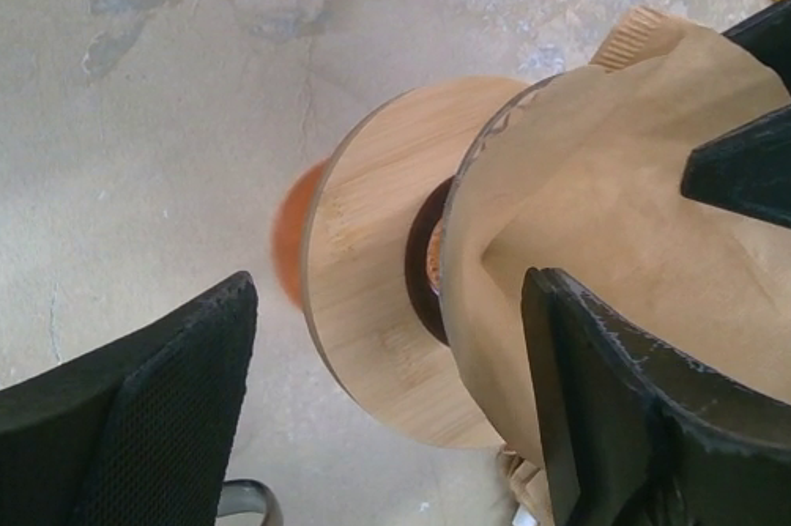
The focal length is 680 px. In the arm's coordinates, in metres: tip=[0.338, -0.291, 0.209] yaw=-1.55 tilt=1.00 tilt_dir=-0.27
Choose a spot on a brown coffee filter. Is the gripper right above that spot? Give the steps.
Brown coffee filter: pixel (568, 202)
Where the gripper would land: (401, 279)
Gap right in the image ~ 0.031 m
Gap up in the image ~ 0.017 m
Image right, in the arm's axes = (cos(yaw), sin(yaw)) = (cos(-1.55), sin(-1.55)) = (0.021, -1.000)
Image up, in the arm's axes = (-sin(yaw), cos(yaw)) = (1.000, 0.021)
Move = gap right * image right + gap up * image up = 0.031 * (0.021, -1.000) + 0.017 * (1.000, 0.021) = (0.018, -0.031) m
Target = tip + move = (0.338, -0.291) + (0.018, -0.031) = (0.356, -0.322) m
Length of the move = sqrt(0.018**2 + (-0.031)**2) = 0.036 m
Lined up (within 0.02 m)? 0.036 >= 0.02, so no
